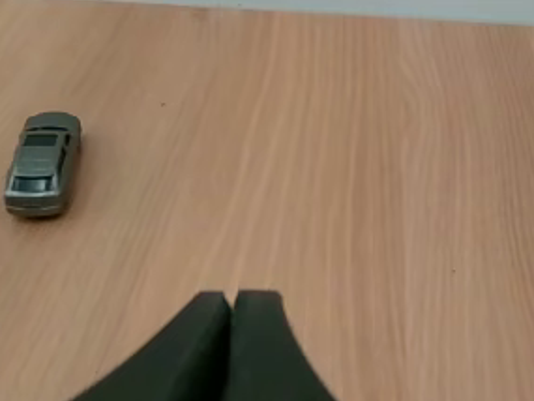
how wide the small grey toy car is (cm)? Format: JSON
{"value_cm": 2.6}
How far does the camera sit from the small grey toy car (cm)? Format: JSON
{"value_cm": 31.1}
